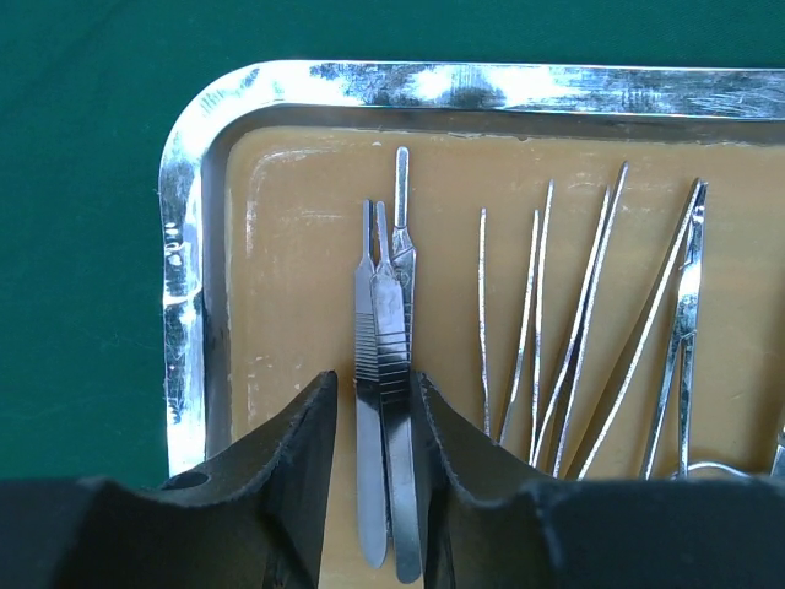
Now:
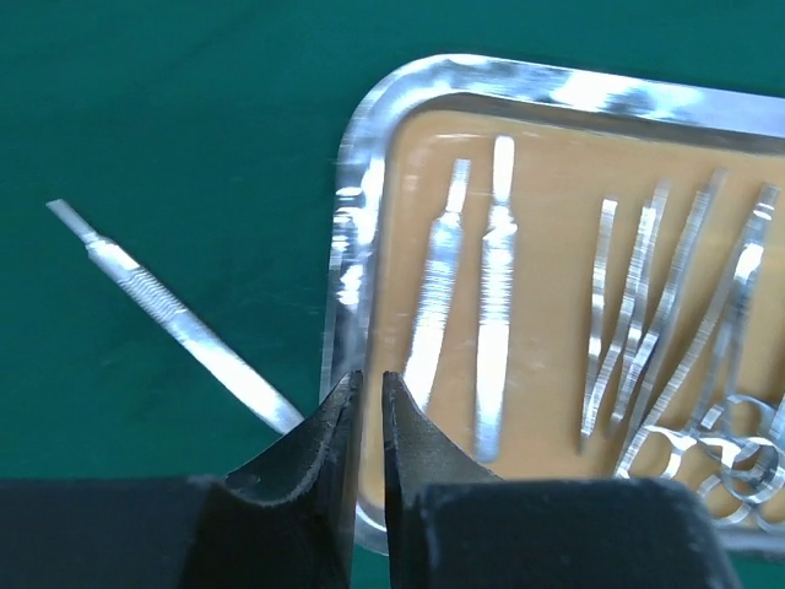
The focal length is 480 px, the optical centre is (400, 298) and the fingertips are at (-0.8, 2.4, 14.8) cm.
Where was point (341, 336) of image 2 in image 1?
[182, 384]
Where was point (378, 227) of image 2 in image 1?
[209, 261]
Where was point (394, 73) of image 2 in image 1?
[206, 90]
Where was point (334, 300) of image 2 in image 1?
[170, 345]
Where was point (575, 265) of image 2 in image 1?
[464, 297]
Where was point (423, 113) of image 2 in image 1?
[250, 132]
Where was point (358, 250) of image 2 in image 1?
[188, 288]
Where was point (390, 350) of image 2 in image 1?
[254, 397]
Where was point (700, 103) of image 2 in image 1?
[591, 86]
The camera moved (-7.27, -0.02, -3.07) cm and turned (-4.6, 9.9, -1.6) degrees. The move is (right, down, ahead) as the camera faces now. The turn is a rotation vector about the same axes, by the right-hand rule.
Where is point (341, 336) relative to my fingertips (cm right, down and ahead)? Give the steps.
In image 1: (182, 384)
Lens distortion: small
Corrected for the turn = (182, 384) rotated by (4.6, -9.9, 1.6) degrees = (73, 343)
Shift in x = 73 - 341 = -268 px
Pixels from centre = 73 - 400 = -327 px
Depth = (focal length * move right - pixels from centre * move ahead) / shift = (480 * (-7.27) - (-327) * (-3.07)) / (-268) = (-3489.6 - 1003.89) / (-268) = -4493.49 / (-268) = 16.8 cm
Right of the camera = (x - centre x) * depth / focal length = (341 - 400) * 16.8 / 480 = -2.1 cm
Down from the camera = (y - centre y) * depth / focal length = (336 - 298) * 16.8 / 480 = 1.3 cm
From the fingertips = (right, down, depth) - fingertips = (-2.1, 1.3, 16.8) - (-0.8, 2.4, 14.8) = (-1.3, -1.1, 2.0) cm
Between the fingers? no
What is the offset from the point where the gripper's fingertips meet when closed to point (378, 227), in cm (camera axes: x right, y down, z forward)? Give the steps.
In image 1: (209, 261)
Lens distortion: small
Corrected for the turn = (209, 261) rotated by (4.6, -9.9, 1.6) degrees = (104, 209)
Shift in x = 104 - 378 = -274 px
Pixels from centre = 104 - 400 = -296 px
Depth = (focal length * move right - pixels from centre * move ahead) / shift = (480 * (-7.27) - (-296) * (-3.07)) / (-274) = (-3489.6 - 908.72) / (-274) = -4398.32 / (-274) = 16.1 cm
Right of the camera = (x - centre x) * depth / focal length = (378 - 400) * 16.1 / 480 = -0.7 cm
Down from the camera = (y - centre y) * depth / focal length = (227 - 298) * 16.1 / 480 = -2.4 cm
From the fingertips = (right, down, depth) - fingertips = (-0.7, -2.4, 16.1) - (-0.8, 2.4, 14.8) = (0.1, -4.8, 1.3) cm
Between the fingers? no
